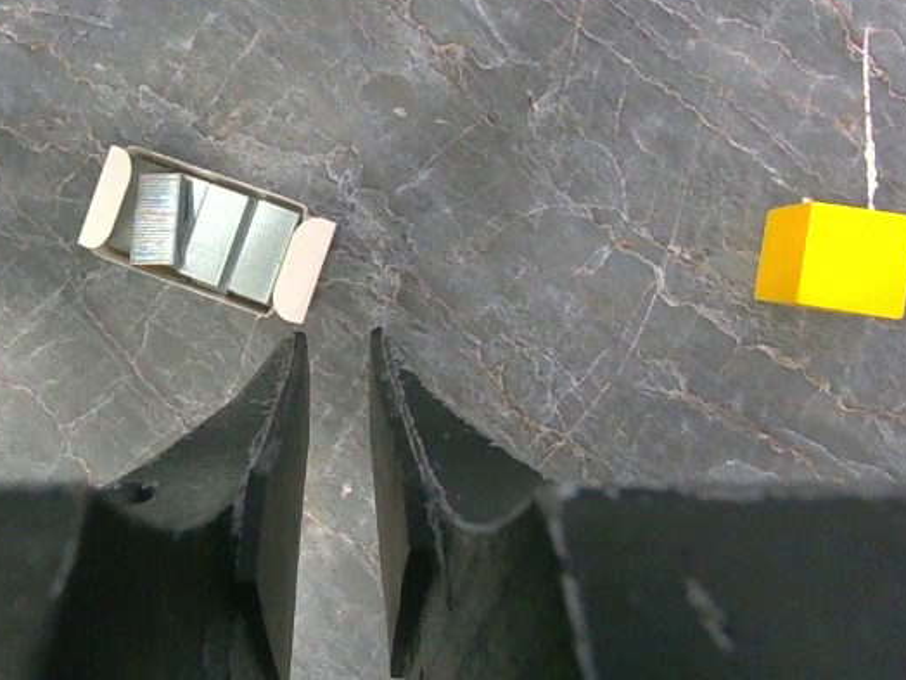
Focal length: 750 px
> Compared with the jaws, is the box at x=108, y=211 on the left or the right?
left
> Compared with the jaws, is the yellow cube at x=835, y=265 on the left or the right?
right
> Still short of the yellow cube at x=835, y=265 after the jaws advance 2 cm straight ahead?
yes
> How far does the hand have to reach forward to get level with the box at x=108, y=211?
approximately 0.058 m
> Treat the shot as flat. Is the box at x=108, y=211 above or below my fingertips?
above
